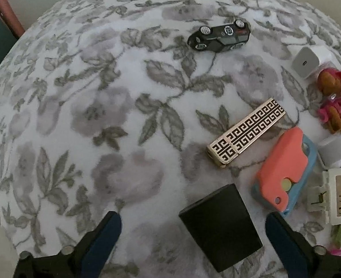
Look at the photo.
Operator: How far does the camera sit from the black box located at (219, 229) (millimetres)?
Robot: 97 mm.
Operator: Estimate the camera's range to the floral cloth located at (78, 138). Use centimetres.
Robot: 16.4 cm.
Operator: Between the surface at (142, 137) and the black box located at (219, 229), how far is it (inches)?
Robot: 3.8 in.
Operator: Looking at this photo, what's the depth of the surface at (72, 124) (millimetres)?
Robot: 170 mm.
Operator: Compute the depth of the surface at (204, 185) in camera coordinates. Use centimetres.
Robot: 13.4 cm.
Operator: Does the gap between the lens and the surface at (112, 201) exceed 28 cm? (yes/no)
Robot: No.
